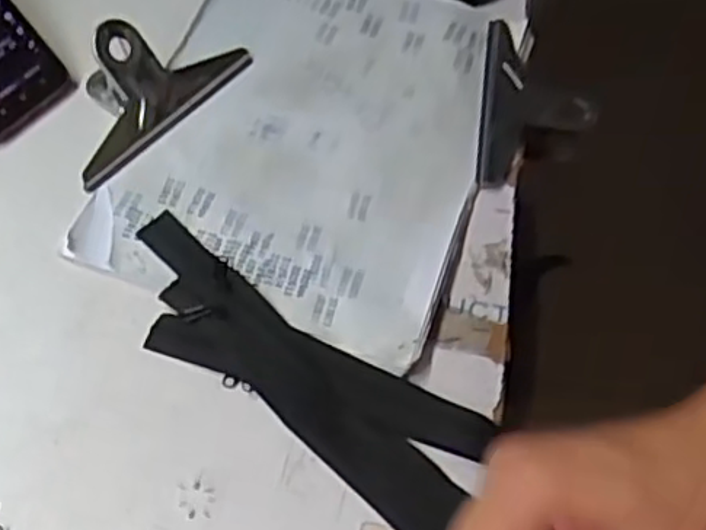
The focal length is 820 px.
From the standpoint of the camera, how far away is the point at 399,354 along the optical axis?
44.6cm

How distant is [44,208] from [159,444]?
0.575 feet

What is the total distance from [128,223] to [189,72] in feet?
0.396

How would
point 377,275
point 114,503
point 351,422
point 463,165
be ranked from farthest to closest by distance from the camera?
point 463,165 → point 377,275 → point 351,422 → point 114,503

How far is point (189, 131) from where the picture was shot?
1.707 feet

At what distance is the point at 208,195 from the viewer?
0.499 metres

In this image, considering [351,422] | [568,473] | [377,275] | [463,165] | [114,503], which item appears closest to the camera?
[568,473]

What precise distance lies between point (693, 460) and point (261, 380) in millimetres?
206

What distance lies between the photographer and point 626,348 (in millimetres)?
1822

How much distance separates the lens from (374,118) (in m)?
0.553

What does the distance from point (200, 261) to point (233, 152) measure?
87 mm

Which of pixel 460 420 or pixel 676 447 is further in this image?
pixel 460 420

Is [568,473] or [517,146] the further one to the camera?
[517,146]

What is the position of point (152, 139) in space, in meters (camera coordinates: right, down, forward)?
(-0.125, -0.077, 0.510)

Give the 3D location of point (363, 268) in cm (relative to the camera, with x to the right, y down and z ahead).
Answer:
(0.4, 0.3, 48.0)

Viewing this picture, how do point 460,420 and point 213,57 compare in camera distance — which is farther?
point 213,57

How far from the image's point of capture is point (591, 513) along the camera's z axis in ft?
1.007

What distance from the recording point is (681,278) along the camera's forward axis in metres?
1.787

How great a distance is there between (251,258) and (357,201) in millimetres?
80

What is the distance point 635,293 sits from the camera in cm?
179.3

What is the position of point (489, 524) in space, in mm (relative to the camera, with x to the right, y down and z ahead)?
(51, 98, 311)

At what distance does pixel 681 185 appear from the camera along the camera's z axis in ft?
5.844

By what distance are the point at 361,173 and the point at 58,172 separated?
0.616 feet
